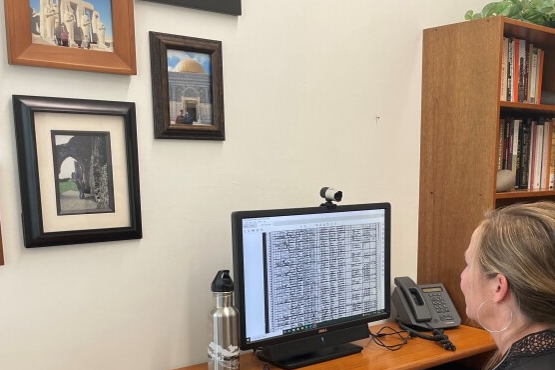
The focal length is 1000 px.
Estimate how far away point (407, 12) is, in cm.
273.6
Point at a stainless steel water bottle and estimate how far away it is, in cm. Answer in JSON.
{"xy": [224, 337], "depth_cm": 215.3}
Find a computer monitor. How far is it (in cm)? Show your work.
Location: (309, 279)
Opposite edges: (248, 347), (381, 203)
Span in pixels = sqrt((381 - 248)^2 + (347 - 203)^2) = 196 px
Real span: about 46.6 cm
Distance from the camera = focal length * real span / span in pixels = 1000 * 46.6 / 196 = 237.8 cm
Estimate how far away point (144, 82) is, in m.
2.222
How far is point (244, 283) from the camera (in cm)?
222.3
